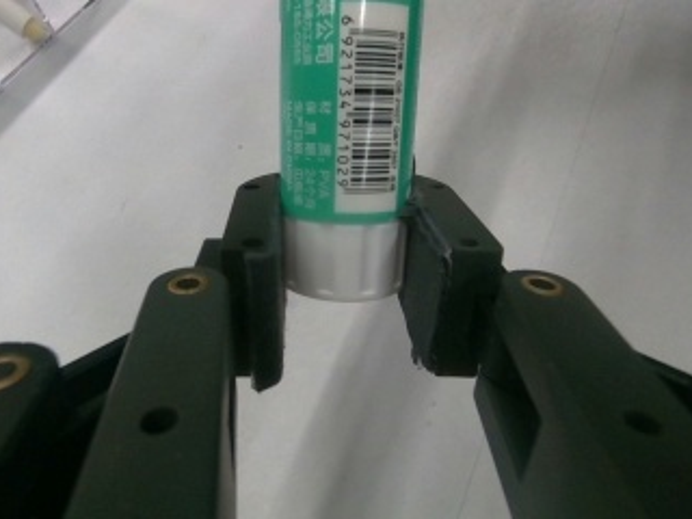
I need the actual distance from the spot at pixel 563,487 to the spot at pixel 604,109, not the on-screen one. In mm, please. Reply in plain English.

Straight-line distance, the spot at pixel 563,487 to the spot at pixel 604,109: 185 mm.

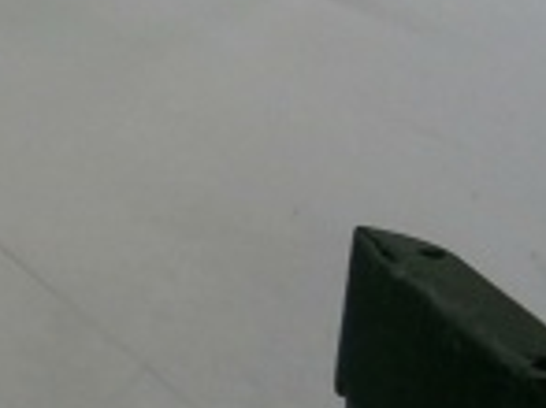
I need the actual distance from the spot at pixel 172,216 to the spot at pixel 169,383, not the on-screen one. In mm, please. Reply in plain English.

Straight-line distance, the spot at pixel 172,216 to the spot at pixel 169,383: 50 mm.

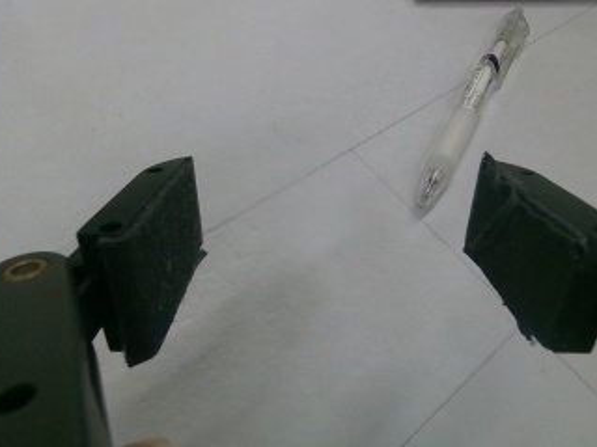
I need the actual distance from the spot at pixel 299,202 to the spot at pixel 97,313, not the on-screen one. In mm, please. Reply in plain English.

Straight-line distance, the spot at pixel 299,202 to the spot at pixel 97,313: 92 mm.

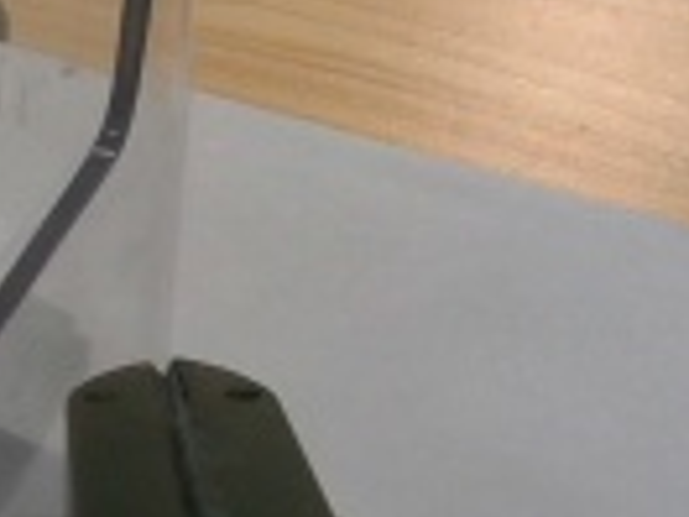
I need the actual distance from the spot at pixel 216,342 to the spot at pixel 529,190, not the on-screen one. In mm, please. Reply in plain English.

Straight-line distance, the spot at pixel 216,342 to the spot at pixel 529,190: 64 mm.

